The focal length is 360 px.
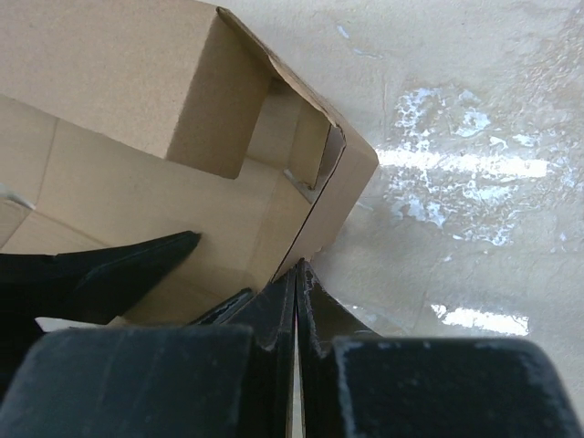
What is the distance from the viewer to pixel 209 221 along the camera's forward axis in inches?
9.00

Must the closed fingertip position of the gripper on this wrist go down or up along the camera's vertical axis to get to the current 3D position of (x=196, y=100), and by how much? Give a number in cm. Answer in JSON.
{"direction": "up", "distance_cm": 6.5}

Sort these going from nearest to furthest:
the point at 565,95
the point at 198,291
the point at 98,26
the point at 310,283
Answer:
the point at 310,283
the point at 98,26
the point at 565,95
the point at 198,291

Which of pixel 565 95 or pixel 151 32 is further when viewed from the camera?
pixel 565 95

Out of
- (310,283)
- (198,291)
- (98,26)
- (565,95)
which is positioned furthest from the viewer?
(198,291)

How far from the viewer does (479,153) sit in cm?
18.9

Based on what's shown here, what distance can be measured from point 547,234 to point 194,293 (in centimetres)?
20.6

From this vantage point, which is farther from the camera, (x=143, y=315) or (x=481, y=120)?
(x=143, y=315)

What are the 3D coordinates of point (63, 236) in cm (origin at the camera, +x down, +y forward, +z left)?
(0.9, 25.8, 17.1)

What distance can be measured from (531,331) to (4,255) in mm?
258

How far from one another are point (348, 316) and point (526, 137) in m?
0.157

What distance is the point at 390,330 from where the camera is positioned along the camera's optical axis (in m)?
0.206

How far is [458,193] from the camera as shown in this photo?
19.3 cm

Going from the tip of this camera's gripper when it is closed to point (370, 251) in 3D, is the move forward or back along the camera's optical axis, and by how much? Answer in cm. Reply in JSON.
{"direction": "forward", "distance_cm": 5.7}

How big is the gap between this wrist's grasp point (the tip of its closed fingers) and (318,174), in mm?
75

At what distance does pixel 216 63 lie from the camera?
5.54 inches

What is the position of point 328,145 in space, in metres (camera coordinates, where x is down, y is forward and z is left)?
(-0.044, 0.201, -0.016)

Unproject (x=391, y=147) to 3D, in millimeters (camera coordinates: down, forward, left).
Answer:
(-43, 200, -51)

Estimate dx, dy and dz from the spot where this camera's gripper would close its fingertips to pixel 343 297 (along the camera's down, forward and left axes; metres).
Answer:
(0.025, 0.062, -0.027)

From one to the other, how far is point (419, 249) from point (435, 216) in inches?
0.79

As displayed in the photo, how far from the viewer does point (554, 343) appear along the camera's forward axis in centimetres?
18.6

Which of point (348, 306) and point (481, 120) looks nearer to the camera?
point (481, 120)

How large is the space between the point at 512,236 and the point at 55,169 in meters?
0.300

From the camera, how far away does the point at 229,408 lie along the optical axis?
0.031 m

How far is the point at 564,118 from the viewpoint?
0.584ft

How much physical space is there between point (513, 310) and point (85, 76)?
0.228 meters

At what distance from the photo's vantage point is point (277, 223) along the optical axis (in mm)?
218
